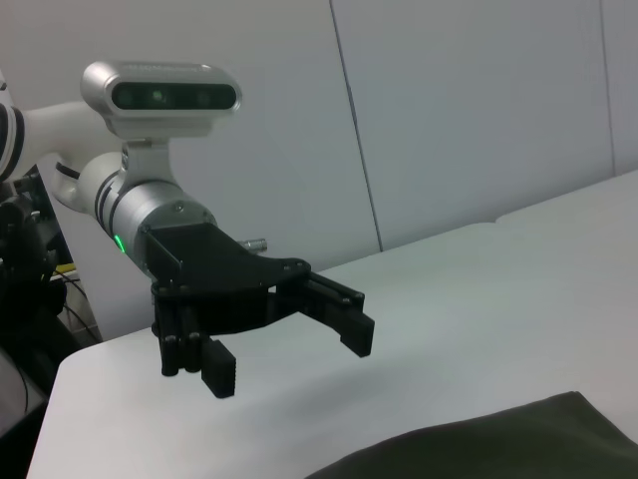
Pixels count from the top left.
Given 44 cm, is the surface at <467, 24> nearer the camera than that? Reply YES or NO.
NO

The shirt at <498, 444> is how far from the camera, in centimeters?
39.8 cm

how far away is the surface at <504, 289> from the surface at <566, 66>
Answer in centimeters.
39.1 cm

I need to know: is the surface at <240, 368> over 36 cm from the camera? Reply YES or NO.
YES

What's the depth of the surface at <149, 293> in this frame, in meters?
0.804 m

